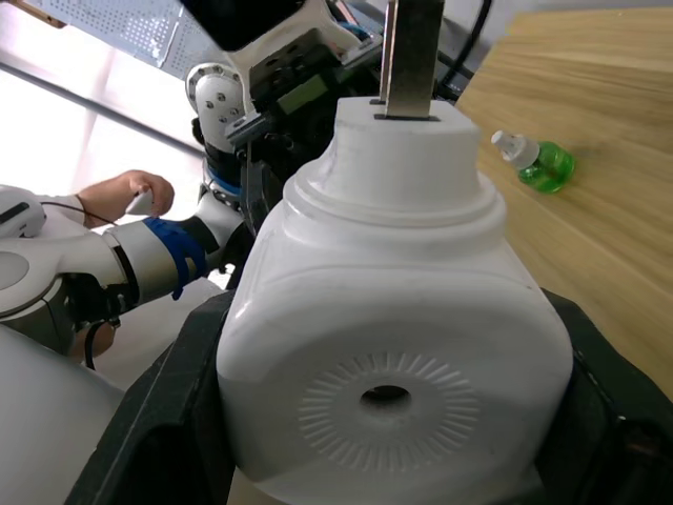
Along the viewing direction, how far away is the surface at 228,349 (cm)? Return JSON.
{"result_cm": 6.1}

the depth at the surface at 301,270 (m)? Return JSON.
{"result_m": 0.060}

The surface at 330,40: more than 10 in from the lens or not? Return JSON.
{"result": false}

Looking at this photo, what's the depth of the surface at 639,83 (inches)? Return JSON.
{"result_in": 14.7}

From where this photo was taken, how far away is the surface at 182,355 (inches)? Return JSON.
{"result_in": 2.7}

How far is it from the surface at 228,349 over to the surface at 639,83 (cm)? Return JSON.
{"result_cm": 46.1}

